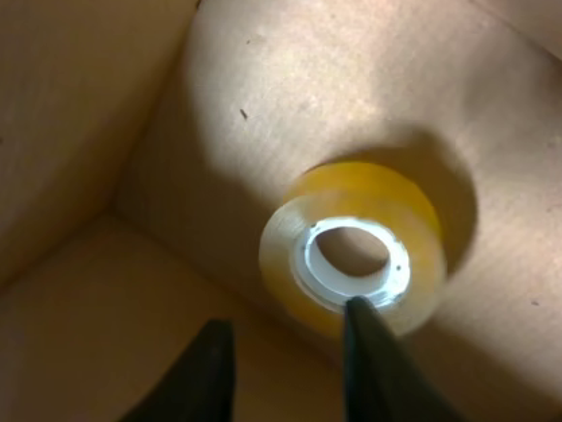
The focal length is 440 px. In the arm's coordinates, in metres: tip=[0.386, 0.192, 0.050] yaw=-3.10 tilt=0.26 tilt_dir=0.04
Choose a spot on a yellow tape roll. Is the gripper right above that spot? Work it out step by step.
Yellow tape roll: at (359, 196)
Spot straight below the gripper: (316, 247)
Offset right in the image ≈ 0.012 m
Offset up in the image ≈ 0.019 m
Image right, in the arm's axes = (cos(yaw), sin(yaw)) = (cos(-3.10), sin(-3.10)) = (-0.999, -0.042)
Image up, in the arm's axes = (-sin(yaw), cos(yaw)) = (0.042, -0.999)
Move = offset right * image right + offset up * image up = 0.012 * (-0.999, -0.042) + 0.019 * (0.042, -0.999) = (-0.011, -0.019) m
Target = tip + move = (0.386, 0.192) + (-0.011, -0.019) = (0.375, 0.173) m
Distance to move = sqrt((-0.011)^2 + (-0.019)^2) = 0.022 m
Lined up (within 0.02 m)? 0.022 >= 0.02, so no
